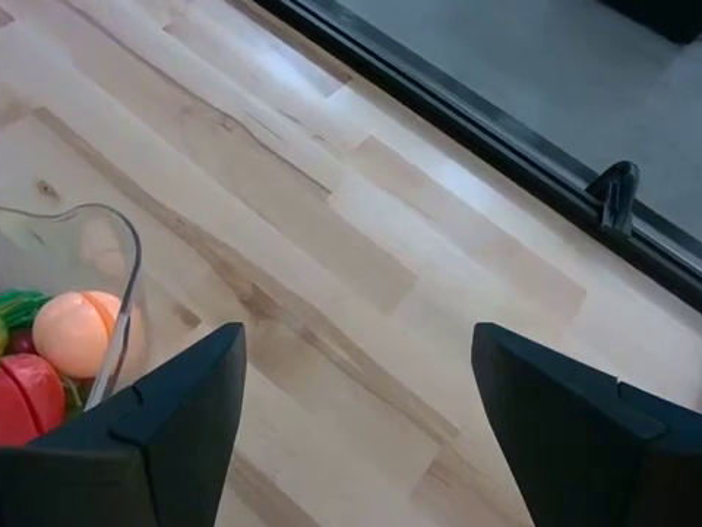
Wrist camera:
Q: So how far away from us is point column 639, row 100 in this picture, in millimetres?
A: Approx. 2004 millimetres
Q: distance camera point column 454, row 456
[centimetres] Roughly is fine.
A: Approx. 31 centimetres
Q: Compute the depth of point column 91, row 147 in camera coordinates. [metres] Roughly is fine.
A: Approx. 0.36 metres
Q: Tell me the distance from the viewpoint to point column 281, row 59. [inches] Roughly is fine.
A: Approx. 18 inches
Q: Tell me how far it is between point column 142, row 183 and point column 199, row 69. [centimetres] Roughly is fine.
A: Approx. 13 centimetres
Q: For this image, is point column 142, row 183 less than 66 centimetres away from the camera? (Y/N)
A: Y
